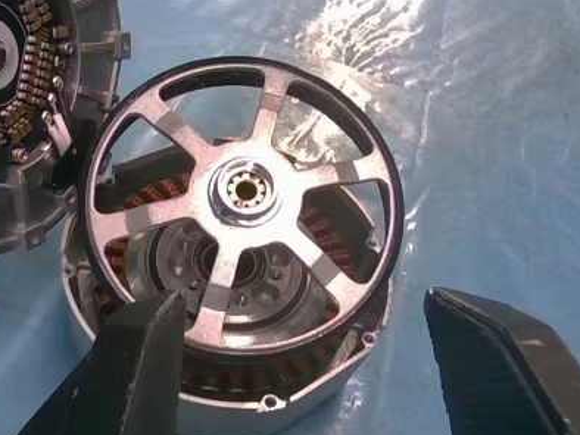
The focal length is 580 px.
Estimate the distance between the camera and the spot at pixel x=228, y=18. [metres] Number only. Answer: 0.303
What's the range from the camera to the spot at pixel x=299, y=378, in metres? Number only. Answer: 0.146
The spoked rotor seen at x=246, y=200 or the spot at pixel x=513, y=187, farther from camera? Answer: spot at pixel x=513, y=187
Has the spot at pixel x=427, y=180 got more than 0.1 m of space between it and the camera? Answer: Yes.
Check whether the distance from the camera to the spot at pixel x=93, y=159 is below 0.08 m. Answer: No.
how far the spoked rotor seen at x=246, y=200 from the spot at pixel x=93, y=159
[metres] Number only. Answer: 0.042
